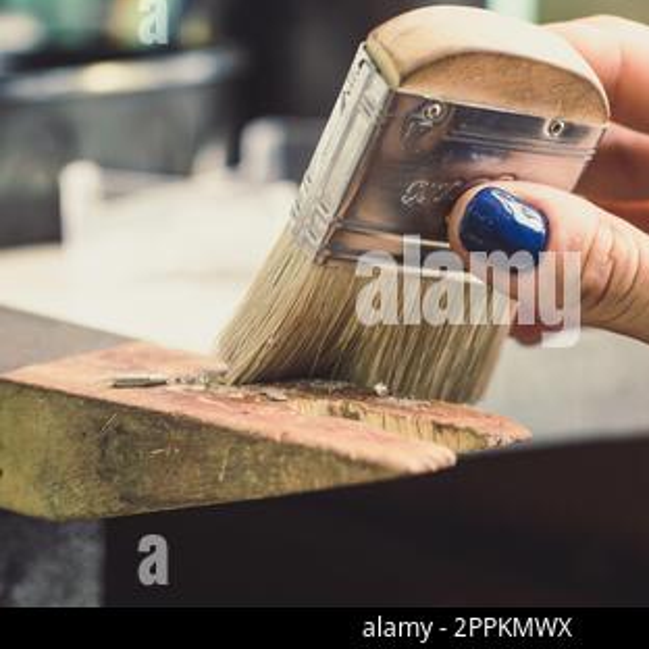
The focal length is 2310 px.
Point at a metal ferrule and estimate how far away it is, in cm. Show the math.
Position in the image: (417, 167)
Edges: (300, 192), (600, 125)
Size in pixels = sqrt((600 - 300)^2 + (192 - 125)^2) = 307 px
Physical size: about 6.0 cm
Depth = focal length * physical size / size in pixels = 2310 * 6.0 / 307 = 45.1 cm
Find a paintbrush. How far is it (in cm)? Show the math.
Position in the image: (406, 198)
Edges: (306, 377), (527, 23)
Size in pixels = sqrt((527 - 306)^2 + (377 - 23)^2) = 417 px
Physical size: about 8.2 cm
Depth = focal length * physical size / size in pixels = 2310 * 8.2 / 417 = 45.4 cm
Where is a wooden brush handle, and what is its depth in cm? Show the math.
Position in the image: (487, 63)
Edges: (369, 36), (604, 92)
Size in pixels = sqrt((604 - 369)^2 + (92 - 36)^2) = 242 px
Physical size: about 4.6 cm
Depth = focal length * physical size / size in pixels = 2310 * 4.6 / 242 = 43.9 cm
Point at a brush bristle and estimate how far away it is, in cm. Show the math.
Position in the image: (352, 348)
Edges: (236, 315), (498, 350)
Size in pixels = sqrt((498 - 236)^2 + (350 - 315)^2) = 264 px
Physical size: about 5.6 cm
Depth = focal length * physical size / size in pixels = 2310 * 5.6 / 264 = 49.0 cm
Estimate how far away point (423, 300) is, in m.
0.485
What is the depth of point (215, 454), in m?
0.440
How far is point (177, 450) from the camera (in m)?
0.446
